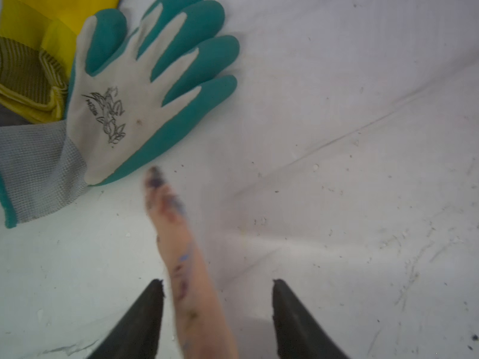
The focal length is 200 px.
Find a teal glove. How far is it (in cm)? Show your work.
Location: (145, 87)
Opposite edges: (76, 54), (143, 164)
Apparent size = √((143 - 76)² + (164 - 54)²) = 129 px
Real size ≈ 9.9 cm
Distance = focal length · real size / apparent size = 200 · 9.9 / 129 = 15.3 cm
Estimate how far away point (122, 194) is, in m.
0.174
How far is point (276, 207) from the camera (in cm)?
15.3
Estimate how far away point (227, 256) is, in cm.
15.5
